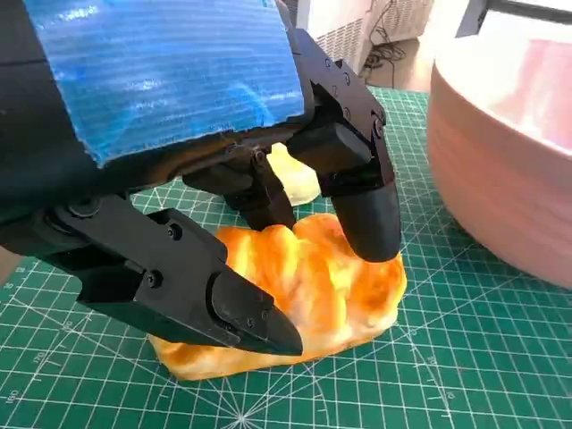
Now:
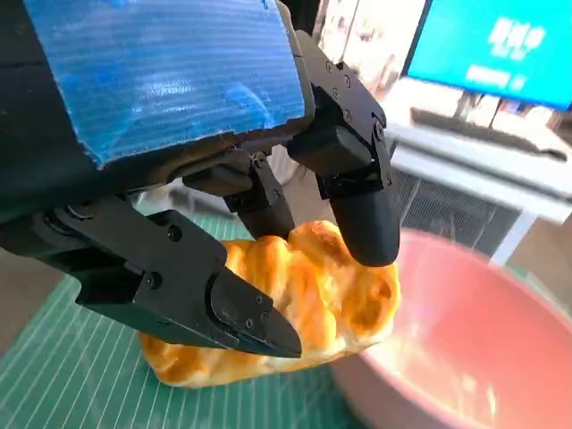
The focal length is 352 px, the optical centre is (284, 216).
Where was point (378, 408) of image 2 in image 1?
[519, 211]
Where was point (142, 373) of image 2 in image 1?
[217, 206]
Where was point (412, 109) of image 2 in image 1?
out of view
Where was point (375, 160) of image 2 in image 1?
on the gripper
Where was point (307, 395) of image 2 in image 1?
[406, 231]
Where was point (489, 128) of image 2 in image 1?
out of view
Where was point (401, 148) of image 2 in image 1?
[495, 7]
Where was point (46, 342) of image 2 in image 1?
hidden
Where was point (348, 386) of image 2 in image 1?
[469, 198]
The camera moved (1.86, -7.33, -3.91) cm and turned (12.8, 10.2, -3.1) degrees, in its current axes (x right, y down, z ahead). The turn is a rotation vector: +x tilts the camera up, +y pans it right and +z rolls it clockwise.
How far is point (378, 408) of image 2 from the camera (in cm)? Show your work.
Match in image 1: (519, 211)
Lens distortion: small
Corrected for the turn = (519, 211) rotated by (-12.8, -10.2, 3.1) degrees = (439, 298)
Disparity in y = 298 - 408 = -110 px
Pixels from centre = 298 - 216 = 82 px
Depth = (focal length * move down - pixels from centre * move ahead) / disparity = (352 * (-7.33) - 82 * (-3.91)) / (-110) = (-2580.16 - (-320.62)) / (-110) = -2259.54 / (-110) = 20.5 cm
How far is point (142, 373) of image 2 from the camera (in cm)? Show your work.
Match in image 1: (217, 206)
Lens distortion: small
Corrected for the turn = (217, 206) rotated by (-12.8, -10.2, 3.1) degrees = (145, 282)
Disparity in y = 282 - 373 = -91 px
Pixels from centre = 282 - 216 = 66 px
Depth = (focal length * move down - pixels from centre * move ahead) / disparity = (352 * (-7.33) - 66 * (-3.91)) / (-91) = (-2580.16 - (-258.06)) / (-91) = -2322.1 / (-91) = 25.5 cm
